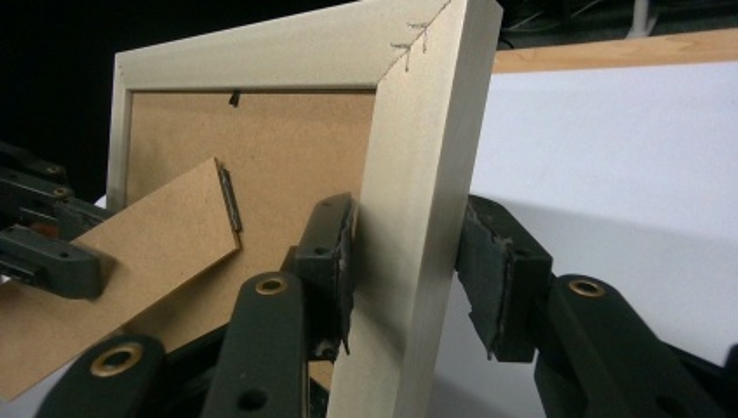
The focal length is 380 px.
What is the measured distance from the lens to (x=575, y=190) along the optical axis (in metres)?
0.223

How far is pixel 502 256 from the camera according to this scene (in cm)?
7.4

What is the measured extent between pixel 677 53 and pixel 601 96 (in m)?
0.102

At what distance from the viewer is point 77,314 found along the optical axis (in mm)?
170

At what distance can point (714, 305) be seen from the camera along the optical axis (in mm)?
156

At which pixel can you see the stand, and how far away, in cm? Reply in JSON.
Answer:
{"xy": [131, 253], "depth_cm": 17.2}

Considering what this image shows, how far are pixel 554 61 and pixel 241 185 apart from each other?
33.7cm

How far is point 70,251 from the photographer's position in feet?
0.518

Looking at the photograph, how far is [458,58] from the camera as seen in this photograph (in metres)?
0.081

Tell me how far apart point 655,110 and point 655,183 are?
2.77 inches

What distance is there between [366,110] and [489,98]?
25.3 cm

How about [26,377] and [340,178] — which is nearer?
[340,178]

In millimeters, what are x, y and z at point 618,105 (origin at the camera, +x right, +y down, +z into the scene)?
(174, -72, 261)

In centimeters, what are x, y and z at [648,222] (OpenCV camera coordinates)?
(14.3, 0.7, 19.2)

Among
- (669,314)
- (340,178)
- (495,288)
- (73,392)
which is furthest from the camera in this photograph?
(669,314)

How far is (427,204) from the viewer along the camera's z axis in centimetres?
8.4

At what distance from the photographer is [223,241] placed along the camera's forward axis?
16.7cm

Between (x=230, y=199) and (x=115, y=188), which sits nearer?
(x=230, y=199)
